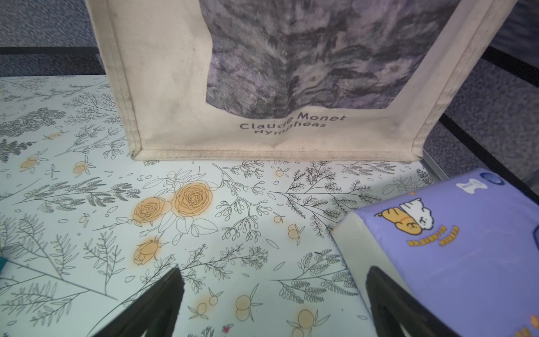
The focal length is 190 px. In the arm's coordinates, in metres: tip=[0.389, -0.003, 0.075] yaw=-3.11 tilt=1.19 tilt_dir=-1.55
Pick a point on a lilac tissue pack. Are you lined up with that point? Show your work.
Lilac tissue pack: pixel (466, 248)
Where the gripper would land if lowered vertically: (269, 302)
Offset right in the picture ≈ 0.113 m
Offset up in the picture ≈ 0.017 m
Picture right, in the arm's axes = (cos(yaw), sin(yaw)) = (cos(-3.11), sin(-3.11)) = (-1.000, -0.032)
Picture up, in the arm's axes = (-sin(yaw), cos(yaw)) = (0.032, -1.000)
Move = offset right × picture right + offset up × picture up = 0.113 × (-1.000, -0.032) + 0.017 × (0.032, -1.000) = (-0.112, -0.021) m
New position = tip + move = (0.389, -0.003) + (-0.112, -0.021) = (0.277, -0.024) m
Distance to move = √((-0.112)² + (-0.021)²) = 0.114 m
Lined up (within 0.02 m)? 0.114 ≥ 0.02, so no
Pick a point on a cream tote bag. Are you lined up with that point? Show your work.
Cream tote bag: pixel (262, 88)
Where the gripper would land if lowered vertically: (269, 302)
Offset right in the picture ≈ -0.010 m
Offset up in the picture ≈ 0.117 m
Picture right, in the arm's axes = (cos(yaw), sin(yaw)) = (cos(-3.11), sin(-3.11)) = (-1.000, -0.032)
Picture up, in the arm's axes = (-sin(yaw), cos(yaw)) = (0.032, -1.000)
Move = offset right × picture right + offset up × picture up = -0.010 × (-1.000, -0.032) + 0.117 × (0.032, -1.000) = (0.014, -0.117) m
New position = tip + move = (0.389, -0.003) + (0.014, -0.117) = (0.403, -0.120) m
Distance to move = √(0.014² + (-0.117)²) = 0.118 m
Lined up (within 0.02 m)? 0.118 ≥ 0.02, so no
